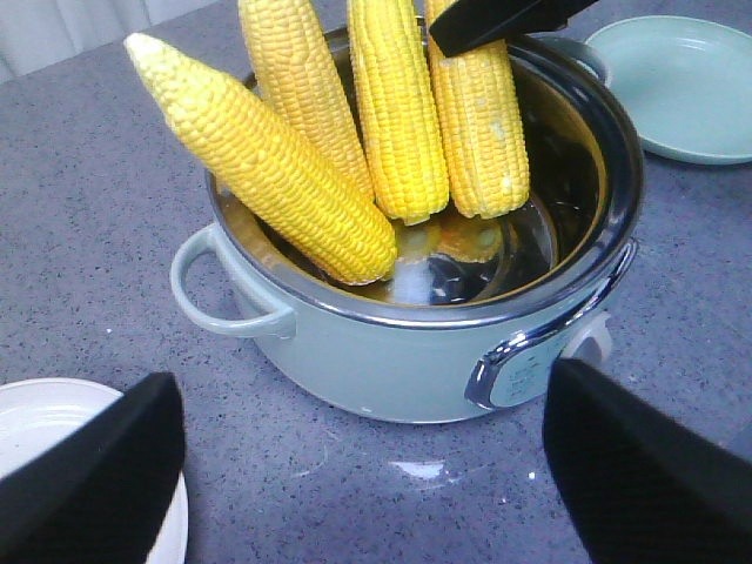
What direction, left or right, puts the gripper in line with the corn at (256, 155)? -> My answer: left.
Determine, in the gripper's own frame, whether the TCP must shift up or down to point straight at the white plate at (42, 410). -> It's down in the gripper's frame.
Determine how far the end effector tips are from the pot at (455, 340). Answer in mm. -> About 152 millimetres straight-line.
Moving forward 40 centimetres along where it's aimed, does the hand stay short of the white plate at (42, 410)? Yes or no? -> no
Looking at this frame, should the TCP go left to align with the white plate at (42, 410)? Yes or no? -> yes
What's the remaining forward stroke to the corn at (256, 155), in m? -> About 0.177 metres, forward only.
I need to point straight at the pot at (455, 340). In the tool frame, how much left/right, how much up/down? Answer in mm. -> Go 44 millimetres right and 62 millimetres down.
